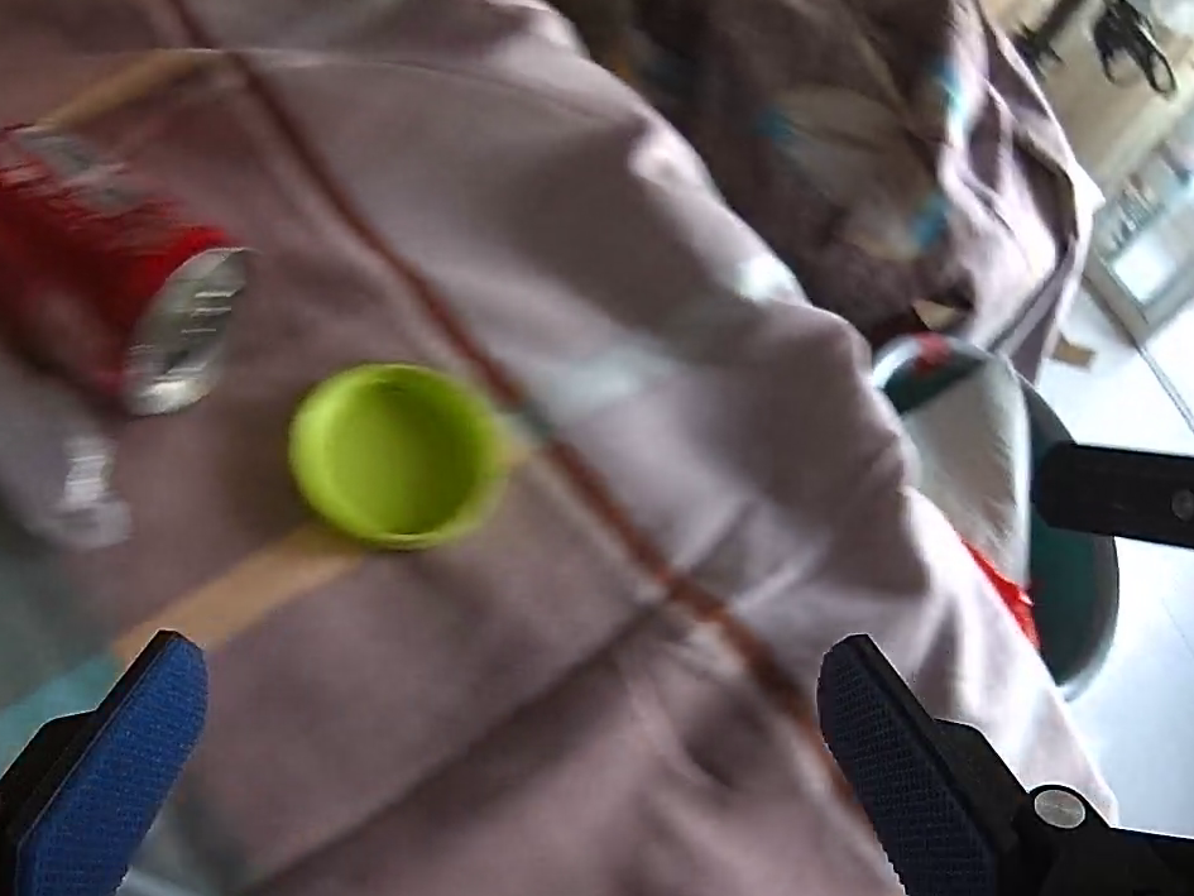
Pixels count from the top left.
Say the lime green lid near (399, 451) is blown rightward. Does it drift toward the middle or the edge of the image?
the middle
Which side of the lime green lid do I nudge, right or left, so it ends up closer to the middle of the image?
left
